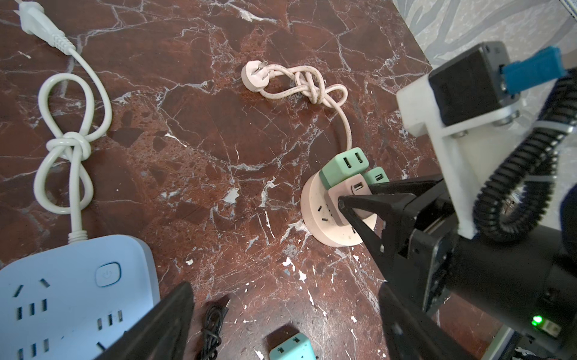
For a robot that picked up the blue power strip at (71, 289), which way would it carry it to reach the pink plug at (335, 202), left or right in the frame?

right

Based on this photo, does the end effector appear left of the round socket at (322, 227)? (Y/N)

Y.

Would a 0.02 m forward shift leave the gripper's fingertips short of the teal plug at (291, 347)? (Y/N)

Y.

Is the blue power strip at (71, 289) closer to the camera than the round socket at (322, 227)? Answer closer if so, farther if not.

closer

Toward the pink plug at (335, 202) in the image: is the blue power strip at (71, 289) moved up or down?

up

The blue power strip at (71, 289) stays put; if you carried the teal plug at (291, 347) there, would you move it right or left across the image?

left

